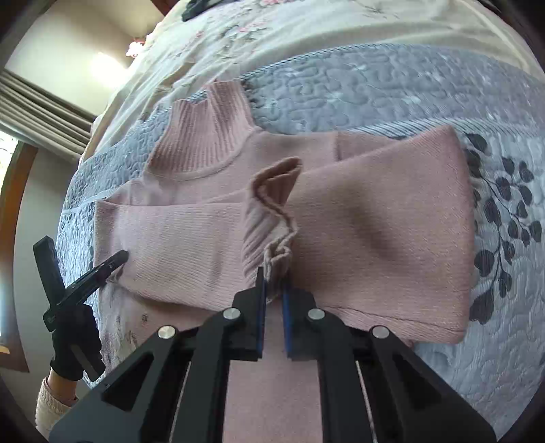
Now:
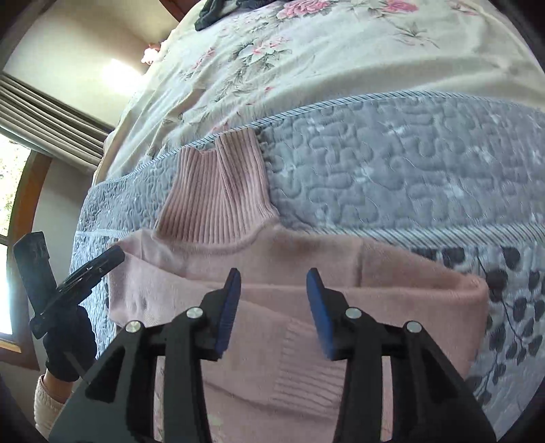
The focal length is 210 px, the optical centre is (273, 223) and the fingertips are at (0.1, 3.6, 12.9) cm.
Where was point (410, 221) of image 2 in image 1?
[377, 120]
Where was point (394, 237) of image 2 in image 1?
[365, 131]
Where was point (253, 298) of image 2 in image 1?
[241, 198]
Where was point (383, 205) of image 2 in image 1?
[353, 113]
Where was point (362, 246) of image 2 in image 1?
[338, 134]
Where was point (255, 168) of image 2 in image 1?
[242, 104]
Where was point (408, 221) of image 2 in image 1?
[376, 120]
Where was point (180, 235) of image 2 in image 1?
[171, 168]
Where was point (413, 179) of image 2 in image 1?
[376, 96]
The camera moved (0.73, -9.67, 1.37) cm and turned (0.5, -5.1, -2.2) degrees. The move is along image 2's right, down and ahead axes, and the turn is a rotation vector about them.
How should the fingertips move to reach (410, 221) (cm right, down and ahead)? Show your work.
Same point in image 1: (377, 120)
Lens distortion: too large to triangulate
Depth ≈ 15.2 cm
Right of the camera ≈ 11.8 cm
Down from the camera ≈ -0.2 cm
Offset = (right, down, depth) - fingertips = (11.8, -0.2, 15.2) - (0.1, 3.6, 12.9) = (11.7, -3.8, 2.3) cm
If I closed now, would that point be between the fingertips? no
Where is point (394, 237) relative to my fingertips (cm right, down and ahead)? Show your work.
Same point in image 1: (365, 131)
Lens distortion: too large to triangulate
Depth ≈ 15.7 cm
Right of the camera ≈ 10.3 cm
Down from the camera ≈ 1.1 cm
Offset = (right, down, depth) - fingertips = (10.3, 1.1, 15.7) - (0.1, 3.6, 12.9) = (10.2, -2.5, 2.8) cm
If I closed now, would that point be between the fingertips? no
